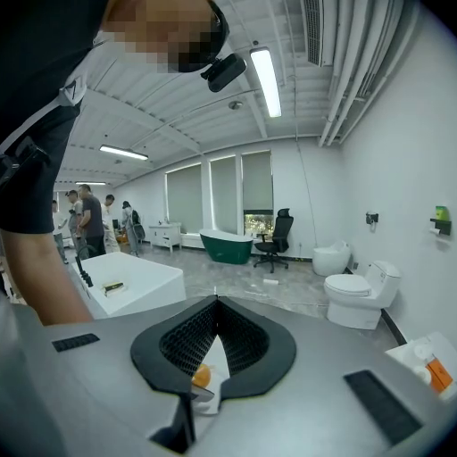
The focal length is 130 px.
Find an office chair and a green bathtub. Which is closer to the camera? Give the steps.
Office chair: pixel (273, 238), depth ≈ 230.4 cm
Green bathtub: pixel (226, 246), depth ≈ 266.6 cm
Depths: 230.4 < 266.6
Answer: office chair
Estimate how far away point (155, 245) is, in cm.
427.0
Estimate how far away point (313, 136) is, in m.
2.211
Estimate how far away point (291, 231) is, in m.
2.683
